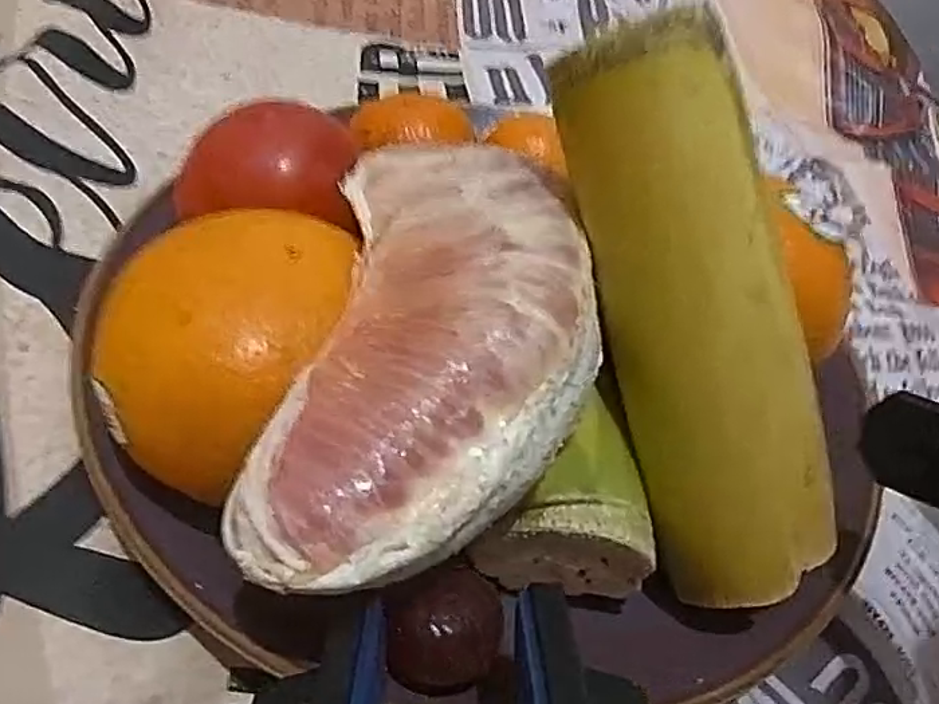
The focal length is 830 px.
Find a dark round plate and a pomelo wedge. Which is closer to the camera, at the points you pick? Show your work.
Dark round plate: pixel (692, 659), depth ≈ 14.7 cm
Pomelo wedge: pixel (454, 374), depth ≈ 12.4 cm
Comparison: 12.4 < 14.7
Closer to the camera: pomelo wedge
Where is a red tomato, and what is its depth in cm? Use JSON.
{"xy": [267, 150], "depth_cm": 17.1}
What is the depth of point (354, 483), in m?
0.11
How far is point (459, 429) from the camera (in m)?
0.12
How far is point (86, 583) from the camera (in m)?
0.14
